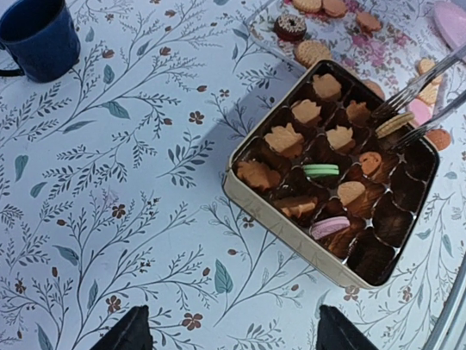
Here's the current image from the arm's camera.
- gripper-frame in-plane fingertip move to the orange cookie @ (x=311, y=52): 9.9 cm right, 7.9 cm up
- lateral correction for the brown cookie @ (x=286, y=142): right
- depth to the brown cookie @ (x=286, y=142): 27.6 cm
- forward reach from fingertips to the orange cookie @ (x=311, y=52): 32.0 cm
